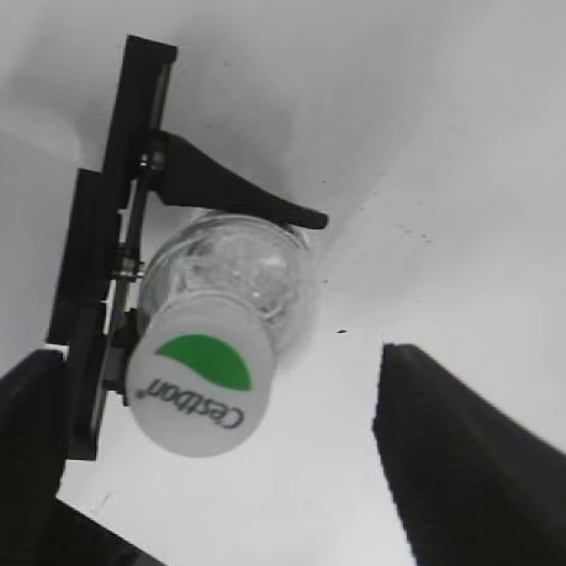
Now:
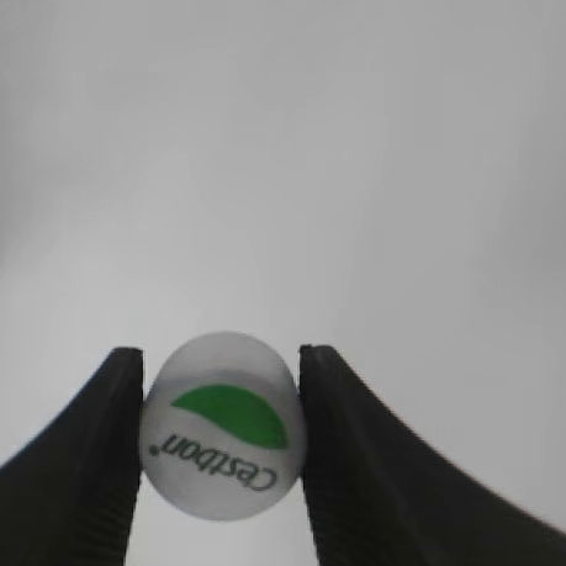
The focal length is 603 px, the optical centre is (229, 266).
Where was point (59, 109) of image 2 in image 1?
[554, 158]
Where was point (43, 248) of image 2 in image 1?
[472, 298]
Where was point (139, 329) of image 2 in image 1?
[539, 413]
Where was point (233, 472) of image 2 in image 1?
moved
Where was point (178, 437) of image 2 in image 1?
moved
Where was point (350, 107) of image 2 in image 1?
out of view
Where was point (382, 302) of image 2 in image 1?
out of view
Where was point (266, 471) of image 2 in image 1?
moved
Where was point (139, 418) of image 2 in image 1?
on the gripper
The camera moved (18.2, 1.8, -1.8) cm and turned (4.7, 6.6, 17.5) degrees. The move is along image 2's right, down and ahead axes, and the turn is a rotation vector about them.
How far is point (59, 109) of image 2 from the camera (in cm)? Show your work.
In image 1: (554, 158)
Lens distortion: small
With the camera's turn undone = (554, 158) rotated by (-4.7, -6.6, -17.5) degrees = (429, 136)
Parallax in x = 429 − 59 = 370 px
Pixels from centre = 429 − 229 = 200 px
Depth = (focal length × move right − pixels from centre × move ahead) / parallax = (603 × 18.2 − 200 × (-1.8)) / 370 = (10974.6 − (-360)) / 370 = 11334.6 / 370 = 30.6 cm
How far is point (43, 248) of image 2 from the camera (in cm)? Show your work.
In image 1: (472, 298)
Lens distortion: small
With the camera's turn undone = (472, 298) rotated by (-4.7, -6.6, -17.5) degrees = (402, 283)
Parallax in x = 402 − 43 = 359 px
Pixels from centre = 402 − 229 = 173 px
Depth = (focal length × move right − pixels from centre × move ahead) / parallax = (603 × 18.2 − 173 × (-1.8)) / 359 = (10974.6 − (-311.4)) / 359 = 11286 / 359 = 31.4 cm
